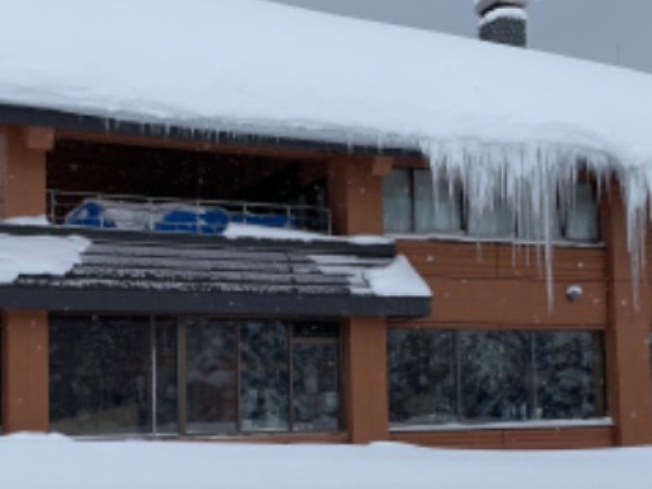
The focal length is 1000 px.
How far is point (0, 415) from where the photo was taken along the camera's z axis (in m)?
11.8

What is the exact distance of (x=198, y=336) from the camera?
12680mm

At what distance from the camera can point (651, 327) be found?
52.8ft

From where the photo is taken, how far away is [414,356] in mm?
14239

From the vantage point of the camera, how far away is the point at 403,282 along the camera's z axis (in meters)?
13.6

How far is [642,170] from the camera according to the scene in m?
14.9

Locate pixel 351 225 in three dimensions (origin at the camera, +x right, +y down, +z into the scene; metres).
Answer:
(0.35, -0.25, 14.03)

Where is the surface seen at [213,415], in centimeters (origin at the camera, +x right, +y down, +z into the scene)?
(-143, 218, 1260)

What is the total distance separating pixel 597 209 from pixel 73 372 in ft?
28.3

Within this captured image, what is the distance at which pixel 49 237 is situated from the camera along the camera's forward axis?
11.8 m

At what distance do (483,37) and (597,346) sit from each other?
30.5 ft

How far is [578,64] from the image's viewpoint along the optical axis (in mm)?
19832

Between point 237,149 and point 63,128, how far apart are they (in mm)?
2324

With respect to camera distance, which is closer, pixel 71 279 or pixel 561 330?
pixel 71 279

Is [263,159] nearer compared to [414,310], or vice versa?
[414,310]

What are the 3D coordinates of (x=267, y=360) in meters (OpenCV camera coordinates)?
(-0.77, 1.52, 13.09)

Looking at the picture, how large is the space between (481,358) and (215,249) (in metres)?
4.50

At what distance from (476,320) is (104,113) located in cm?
621

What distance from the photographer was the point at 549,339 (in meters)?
15.5

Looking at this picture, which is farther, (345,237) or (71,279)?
(345,237)

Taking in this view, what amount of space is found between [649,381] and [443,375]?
11.4 feet
